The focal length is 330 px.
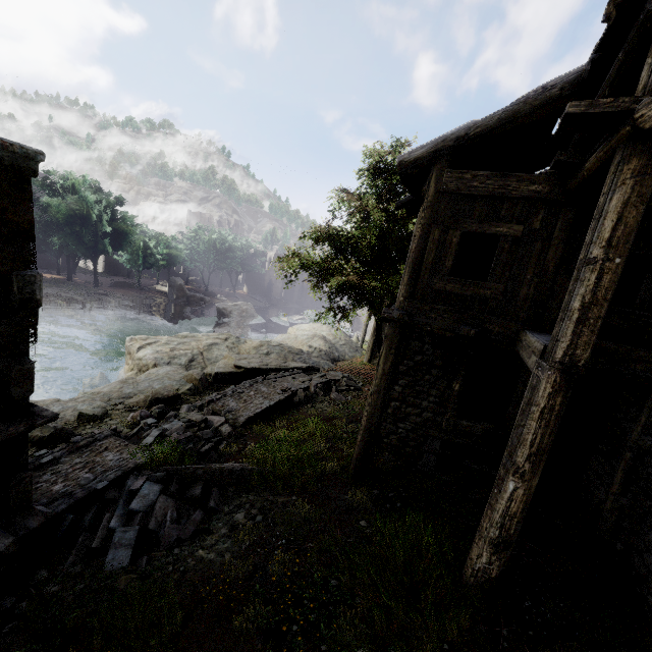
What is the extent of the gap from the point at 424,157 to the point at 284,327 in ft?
151

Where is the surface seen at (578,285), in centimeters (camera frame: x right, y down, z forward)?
(295, -47, 381)

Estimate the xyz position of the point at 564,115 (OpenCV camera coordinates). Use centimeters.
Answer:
(267, -235, 364)

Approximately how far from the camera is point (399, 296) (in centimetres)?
718

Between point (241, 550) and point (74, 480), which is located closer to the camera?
point (241, 550)

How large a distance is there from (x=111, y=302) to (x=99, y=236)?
24.6 ft

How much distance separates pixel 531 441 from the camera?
13.4ft

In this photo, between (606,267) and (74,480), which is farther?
(74,480)

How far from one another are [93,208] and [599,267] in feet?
147

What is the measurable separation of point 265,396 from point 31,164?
10.4 meters

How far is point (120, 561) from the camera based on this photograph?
5.16 m

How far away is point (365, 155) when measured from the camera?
15.8 m

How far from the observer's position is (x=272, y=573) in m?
4.98

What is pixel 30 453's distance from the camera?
826 centimetres

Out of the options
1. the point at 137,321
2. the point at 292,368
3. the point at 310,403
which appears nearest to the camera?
the point at 310,403

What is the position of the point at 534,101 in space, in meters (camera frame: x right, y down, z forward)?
(3.65, -3.94, 5.72)

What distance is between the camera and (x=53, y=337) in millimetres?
25125

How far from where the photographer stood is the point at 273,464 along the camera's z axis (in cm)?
785

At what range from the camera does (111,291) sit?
40844 mm

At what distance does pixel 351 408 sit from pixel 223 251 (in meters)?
50.2

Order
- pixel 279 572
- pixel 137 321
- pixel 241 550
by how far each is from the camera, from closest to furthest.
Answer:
pixel 279 572, pixel 241 550, pixel 137 321

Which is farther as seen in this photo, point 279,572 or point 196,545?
point 196,545

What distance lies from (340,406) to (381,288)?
5993 millimetres
